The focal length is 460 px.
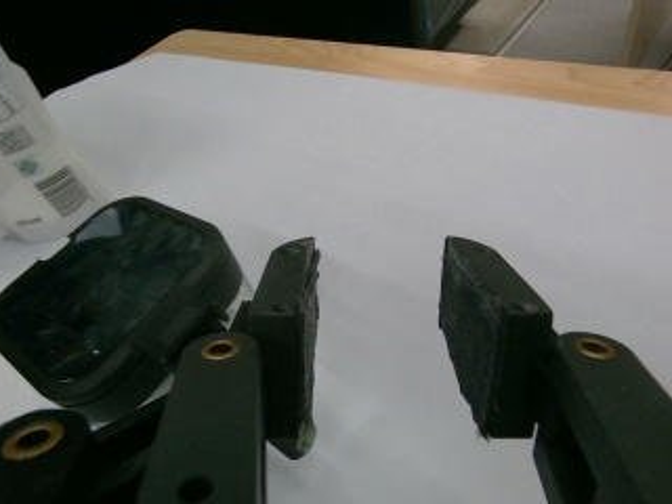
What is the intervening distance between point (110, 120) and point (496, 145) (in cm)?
36.8

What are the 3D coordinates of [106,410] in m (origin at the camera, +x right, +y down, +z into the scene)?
(-0.068, 0.047, 0.136)

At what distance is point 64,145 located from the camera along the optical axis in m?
0.309

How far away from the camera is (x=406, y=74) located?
1.359ft

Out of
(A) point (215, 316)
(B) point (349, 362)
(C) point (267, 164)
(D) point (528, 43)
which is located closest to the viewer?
(A) point (215, 316)

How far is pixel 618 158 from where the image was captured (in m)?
0.257

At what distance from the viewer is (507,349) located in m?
0.072

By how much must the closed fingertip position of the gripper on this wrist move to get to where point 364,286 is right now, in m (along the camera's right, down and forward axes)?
(0.004, 0.012, 0.127)

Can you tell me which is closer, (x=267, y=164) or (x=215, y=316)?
(x=215, y=316)

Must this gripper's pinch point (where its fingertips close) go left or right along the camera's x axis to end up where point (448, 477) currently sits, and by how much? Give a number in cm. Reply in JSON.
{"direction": "right", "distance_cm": 3.2}

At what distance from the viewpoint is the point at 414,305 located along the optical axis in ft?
0.738

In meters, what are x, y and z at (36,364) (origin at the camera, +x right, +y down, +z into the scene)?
(-0.092, 0.035, 0.141)

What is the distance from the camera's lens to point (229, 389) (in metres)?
0.062

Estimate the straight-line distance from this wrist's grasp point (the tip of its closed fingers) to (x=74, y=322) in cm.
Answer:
10.4

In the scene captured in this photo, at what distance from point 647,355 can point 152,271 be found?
0.636 ft

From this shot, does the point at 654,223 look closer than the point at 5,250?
Yes

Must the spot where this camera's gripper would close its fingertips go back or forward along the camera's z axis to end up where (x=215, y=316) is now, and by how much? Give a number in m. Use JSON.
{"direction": "forward", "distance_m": 0.034}

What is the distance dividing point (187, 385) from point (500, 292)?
51 mm

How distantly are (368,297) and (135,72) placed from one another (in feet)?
1.447

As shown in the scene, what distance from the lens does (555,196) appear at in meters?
0.249

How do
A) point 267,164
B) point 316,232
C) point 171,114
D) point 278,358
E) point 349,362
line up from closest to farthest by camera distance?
point 278,358, point 349,362, point 316,232, point 267,164, point 171,114

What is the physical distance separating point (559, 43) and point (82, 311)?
5.625 ft

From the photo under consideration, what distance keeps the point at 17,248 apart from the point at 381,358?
0.959ft

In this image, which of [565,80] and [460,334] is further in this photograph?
[565,80]

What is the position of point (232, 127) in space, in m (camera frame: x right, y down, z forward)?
(-0.087, -0.105, 0.384)

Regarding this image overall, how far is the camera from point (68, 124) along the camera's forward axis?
0.467 m

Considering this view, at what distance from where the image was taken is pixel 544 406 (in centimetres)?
7.2
